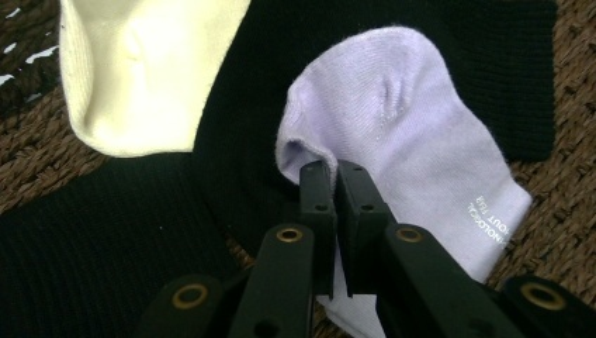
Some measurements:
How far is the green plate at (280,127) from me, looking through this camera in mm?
Not found.
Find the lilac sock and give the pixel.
(413,148)
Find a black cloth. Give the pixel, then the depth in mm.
(232,175), 106 mm
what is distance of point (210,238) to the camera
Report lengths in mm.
117 mm.
